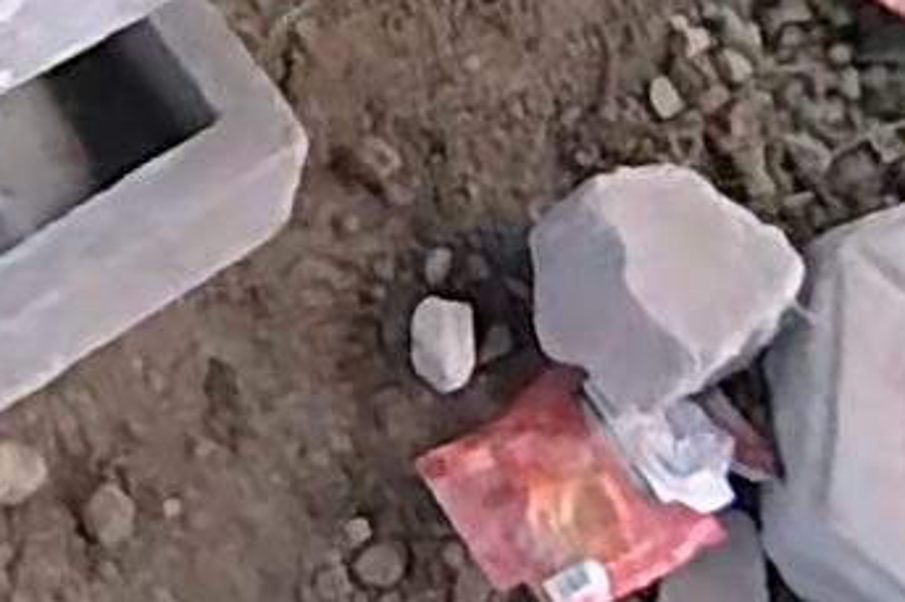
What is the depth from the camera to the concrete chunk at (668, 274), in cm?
65.1
